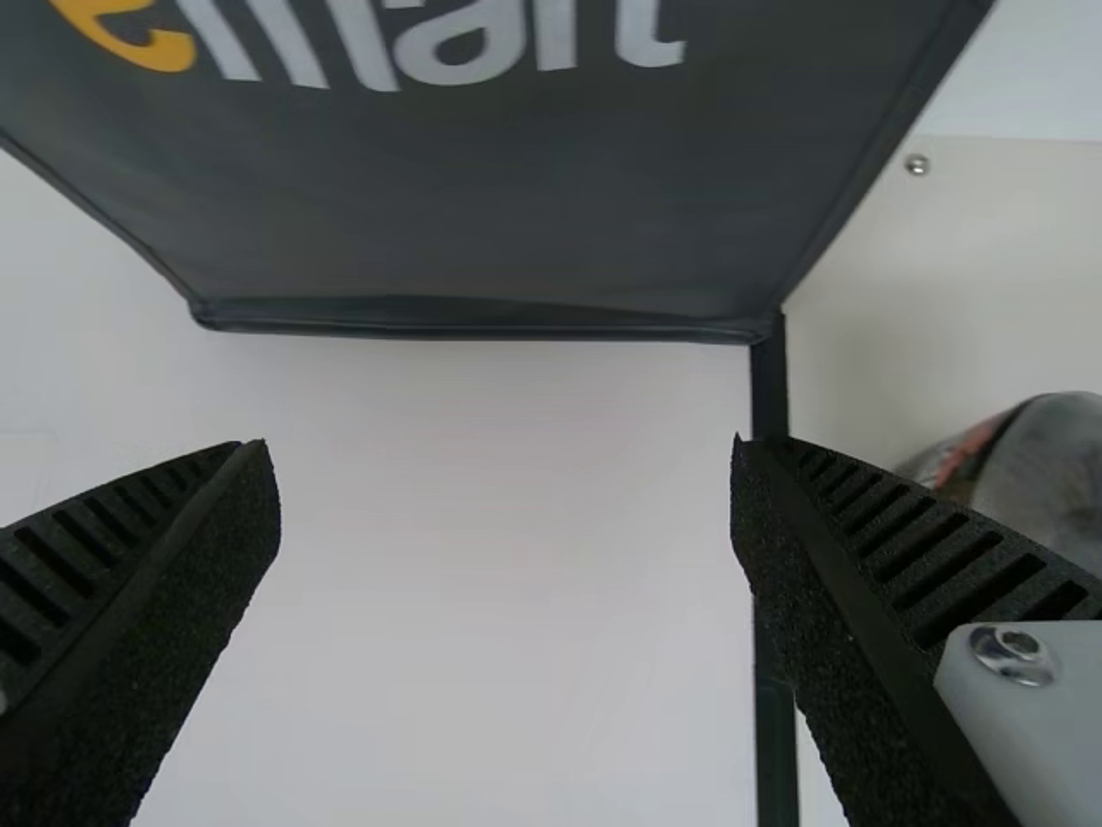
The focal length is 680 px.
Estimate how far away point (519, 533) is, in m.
0.32
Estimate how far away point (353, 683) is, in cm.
29.9
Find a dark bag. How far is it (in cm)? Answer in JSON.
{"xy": [482, 240], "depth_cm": 25.2}
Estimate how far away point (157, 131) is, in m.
0.20
